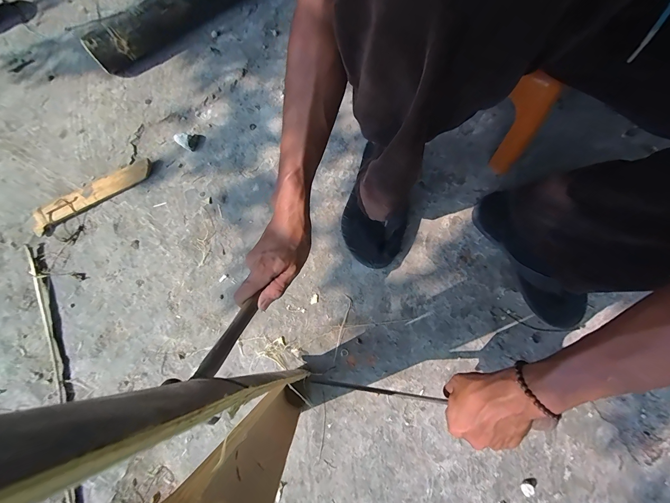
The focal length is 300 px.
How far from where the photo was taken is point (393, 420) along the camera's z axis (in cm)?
54.7

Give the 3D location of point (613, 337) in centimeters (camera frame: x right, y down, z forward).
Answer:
(24.8, 7.7, 27.1)

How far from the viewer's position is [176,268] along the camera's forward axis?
2.025 feet

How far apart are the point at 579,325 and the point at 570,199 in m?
0.29

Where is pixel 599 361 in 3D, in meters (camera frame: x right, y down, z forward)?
(0.238, 0.099, 0.274)

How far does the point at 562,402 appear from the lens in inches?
11.81

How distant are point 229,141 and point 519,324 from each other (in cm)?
72.2

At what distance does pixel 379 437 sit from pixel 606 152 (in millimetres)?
758

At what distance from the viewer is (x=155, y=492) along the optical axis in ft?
1.78

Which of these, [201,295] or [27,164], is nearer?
[201,295]

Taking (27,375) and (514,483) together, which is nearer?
(514,483)

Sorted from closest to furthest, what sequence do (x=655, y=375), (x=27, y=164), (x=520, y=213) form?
(x=655, y=375) → (x=520, y=213) → (x=27, y=164)

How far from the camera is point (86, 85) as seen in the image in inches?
28.45

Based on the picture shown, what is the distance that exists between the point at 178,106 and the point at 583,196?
81.0 centimetres

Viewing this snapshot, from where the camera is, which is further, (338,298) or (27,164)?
(27,164)

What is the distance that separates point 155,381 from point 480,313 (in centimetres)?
63.1

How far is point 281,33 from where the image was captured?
0.77 metres

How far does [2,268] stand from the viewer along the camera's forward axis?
63.6 cm

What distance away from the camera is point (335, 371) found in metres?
0.56

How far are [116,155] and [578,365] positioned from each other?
34.92 inches

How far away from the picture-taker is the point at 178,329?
596mm

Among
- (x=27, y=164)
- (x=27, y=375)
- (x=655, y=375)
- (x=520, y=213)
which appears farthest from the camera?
(x=27, y=164)

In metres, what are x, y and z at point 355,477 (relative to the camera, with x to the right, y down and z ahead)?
(0.036, 0.393, 0.528)
